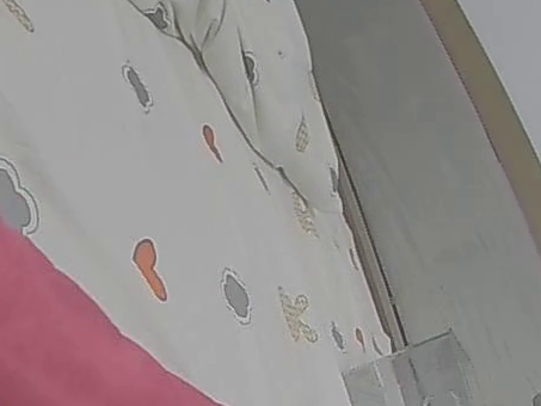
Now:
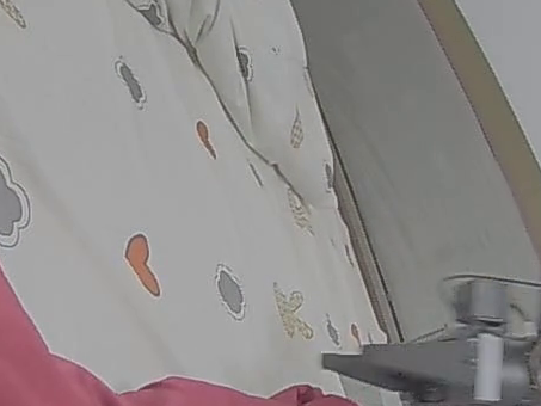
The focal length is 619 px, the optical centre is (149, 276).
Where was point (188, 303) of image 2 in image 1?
[194, 308]
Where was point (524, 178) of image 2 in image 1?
[528, 182]
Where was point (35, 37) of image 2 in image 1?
[43, 42]
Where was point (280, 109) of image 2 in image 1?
[285, 112]
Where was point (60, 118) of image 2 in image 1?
[68, 123]
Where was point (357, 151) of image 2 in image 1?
[361, 154]
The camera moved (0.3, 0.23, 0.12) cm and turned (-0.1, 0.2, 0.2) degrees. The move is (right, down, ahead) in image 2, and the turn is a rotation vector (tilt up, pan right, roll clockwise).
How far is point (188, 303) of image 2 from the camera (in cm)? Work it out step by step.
Same point in image 1: (194, 308)
Lens distortion: small
With the camera's turn undone = (194, 308) rotated by (0.1, -0.2, -0.2) degrees = (192, 307)
Parallax in x = 192 - 188 = 4 px, too small to triangulate
Depth ≈ 44.8 cm
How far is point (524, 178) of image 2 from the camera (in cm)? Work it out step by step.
Same point in image 1: (528, 182)
Lens distortion: too large to triangulate
Depth ≈ 114.3 cm
